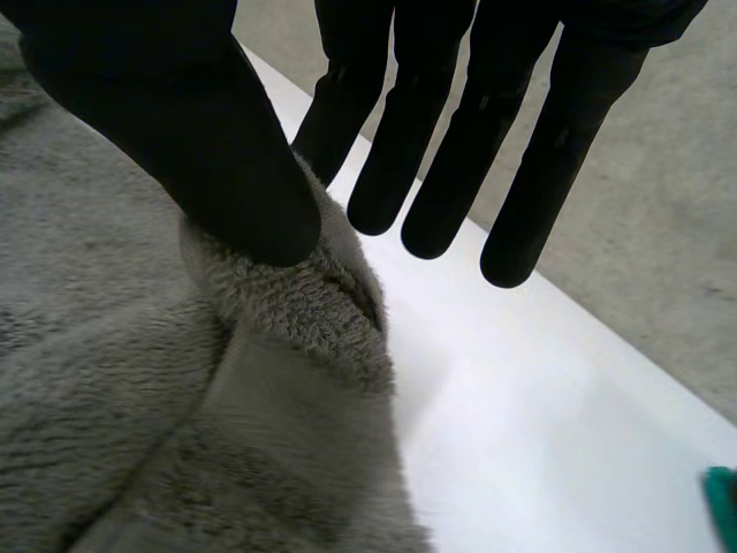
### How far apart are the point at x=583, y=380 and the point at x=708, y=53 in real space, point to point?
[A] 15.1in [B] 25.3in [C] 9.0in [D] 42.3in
A

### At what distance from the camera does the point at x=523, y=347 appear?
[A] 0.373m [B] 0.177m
A

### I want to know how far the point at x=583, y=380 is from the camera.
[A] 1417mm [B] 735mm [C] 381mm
C

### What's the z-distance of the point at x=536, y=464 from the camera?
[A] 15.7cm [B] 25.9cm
B

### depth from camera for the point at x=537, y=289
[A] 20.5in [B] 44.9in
A

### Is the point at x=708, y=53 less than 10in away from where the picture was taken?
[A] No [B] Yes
A

